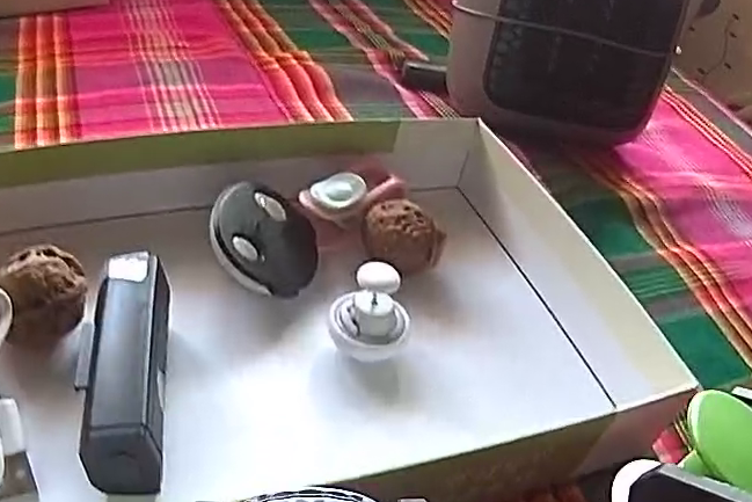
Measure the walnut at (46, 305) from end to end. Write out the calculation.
Real size: about 2.8 cm
Edge pixels: (31, 247), (56, 339)
Size in the image = sqrt((56 - 31)^2 + (339 - 247)^2) = 95 px
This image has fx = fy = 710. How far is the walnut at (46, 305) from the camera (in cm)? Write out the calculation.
Depth = focal length * real size / size in the image = 710 * 2.8 / 95 = 20.9 cm
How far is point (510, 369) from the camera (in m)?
0.235
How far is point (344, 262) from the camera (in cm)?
26.0
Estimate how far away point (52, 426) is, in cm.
19.5
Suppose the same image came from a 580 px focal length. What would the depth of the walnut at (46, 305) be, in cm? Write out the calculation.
Depth = focal length * real size / size in the image = 580 * 2.8 / 95 = 17.1 cm
